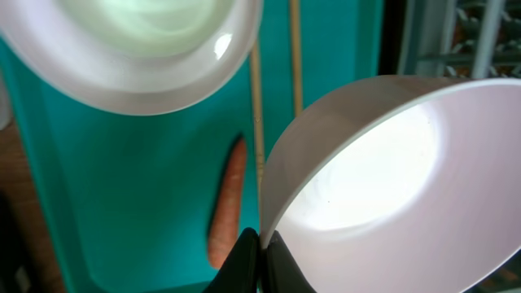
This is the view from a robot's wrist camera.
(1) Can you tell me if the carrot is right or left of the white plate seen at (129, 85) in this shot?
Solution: Right
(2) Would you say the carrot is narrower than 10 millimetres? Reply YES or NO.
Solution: NO
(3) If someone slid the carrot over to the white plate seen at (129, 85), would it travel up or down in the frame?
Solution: Up
